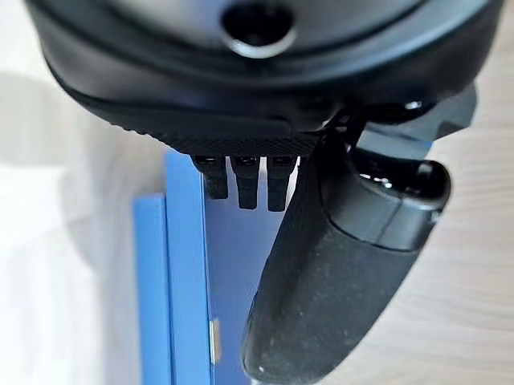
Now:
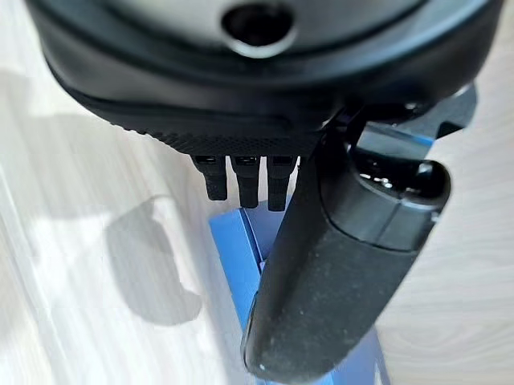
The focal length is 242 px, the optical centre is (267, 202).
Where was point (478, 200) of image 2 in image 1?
hidden
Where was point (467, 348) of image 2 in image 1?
out of view
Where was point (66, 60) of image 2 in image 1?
on the gripper
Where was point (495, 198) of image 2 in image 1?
hidden
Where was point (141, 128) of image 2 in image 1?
on the gripper
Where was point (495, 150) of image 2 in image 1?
hidden
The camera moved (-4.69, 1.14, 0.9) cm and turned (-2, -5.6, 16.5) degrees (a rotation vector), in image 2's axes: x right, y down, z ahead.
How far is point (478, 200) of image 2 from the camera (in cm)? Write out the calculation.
Same point in image 1: hidden, so can't triangulate
Depth by eye ≈ 35.1 cm
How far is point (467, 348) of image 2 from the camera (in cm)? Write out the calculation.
Same point in image 1: out of view, so can't triangulate
Depth by eye ≈ 36.7 cm
